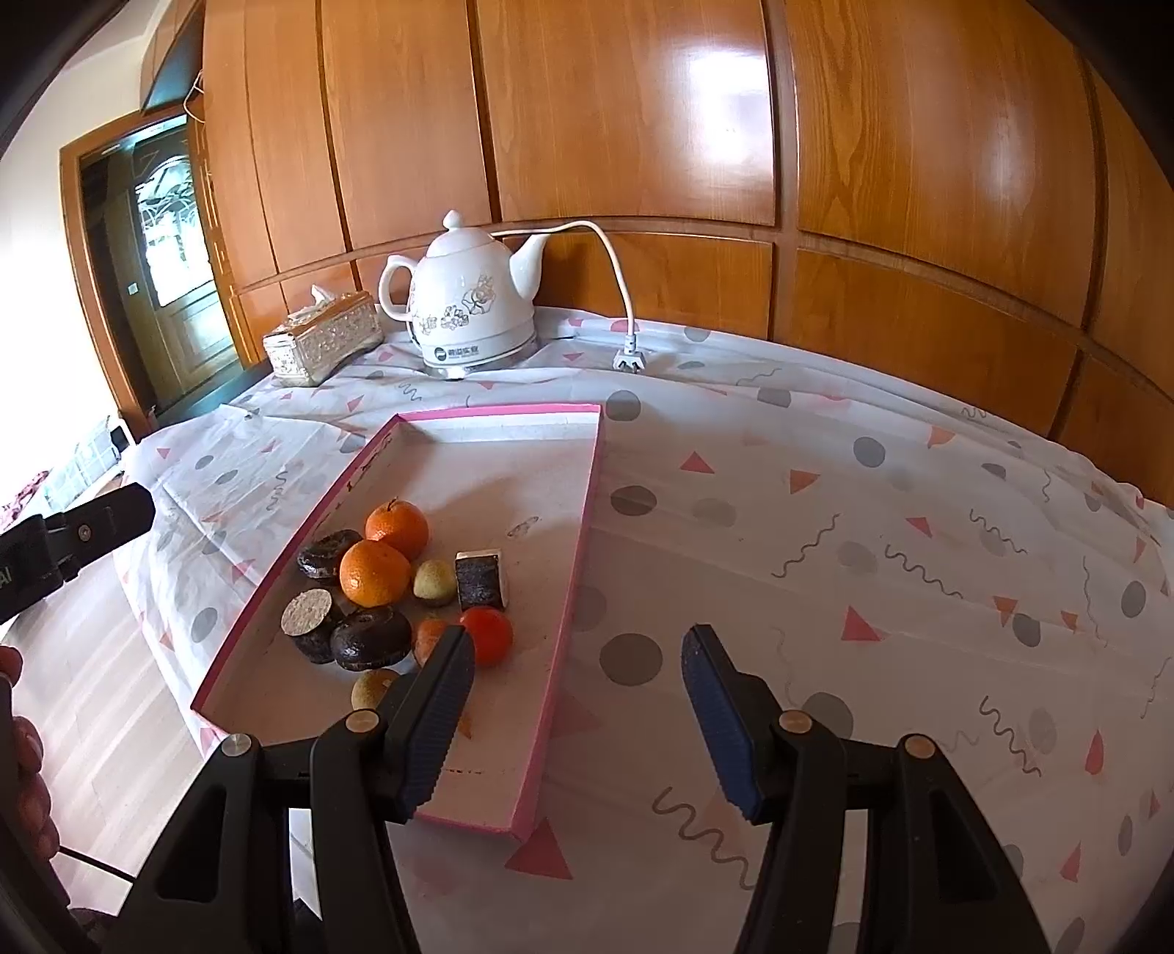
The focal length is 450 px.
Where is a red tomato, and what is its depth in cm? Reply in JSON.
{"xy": [486, 624], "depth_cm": 20.2}
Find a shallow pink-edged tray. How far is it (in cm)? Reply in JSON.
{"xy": [503, 478], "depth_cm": 32.8}
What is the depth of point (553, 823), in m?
0.152
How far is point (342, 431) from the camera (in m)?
0.417
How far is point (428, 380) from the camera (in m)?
0.485
